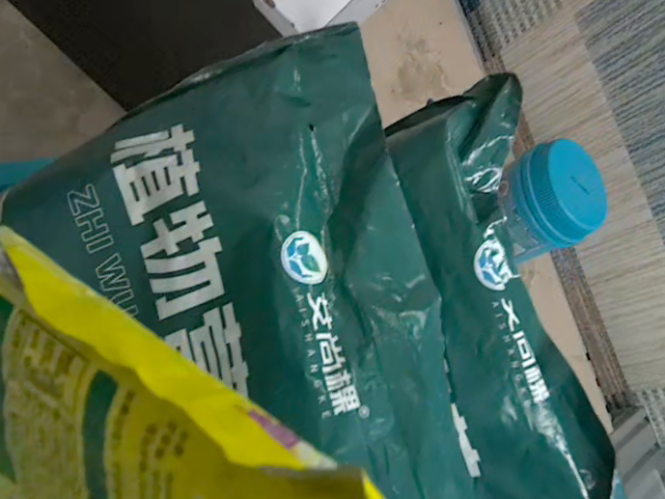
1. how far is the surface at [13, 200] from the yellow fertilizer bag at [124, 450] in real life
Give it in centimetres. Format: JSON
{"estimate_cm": 18.3}
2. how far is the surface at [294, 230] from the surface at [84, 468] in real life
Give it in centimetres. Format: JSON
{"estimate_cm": 12.9}
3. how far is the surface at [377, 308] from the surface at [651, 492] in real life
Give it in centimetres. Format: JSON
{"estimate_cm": 61.5}
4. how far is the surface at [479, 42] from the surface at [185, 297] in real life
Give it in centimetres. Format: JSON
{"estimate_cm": 71.0}
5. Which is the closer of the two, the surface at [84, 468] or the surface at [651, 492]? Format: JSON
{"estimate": "surface at [84, 468]"}
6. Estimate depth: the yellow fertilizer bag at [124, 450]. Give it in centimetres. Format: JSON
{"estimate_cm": 11.0}
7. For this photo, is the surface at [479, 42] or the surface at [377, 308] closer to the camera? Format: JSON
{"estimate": "surface at [377, 308]"}
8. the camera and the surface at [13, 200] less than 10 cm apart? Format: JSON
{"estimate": false}
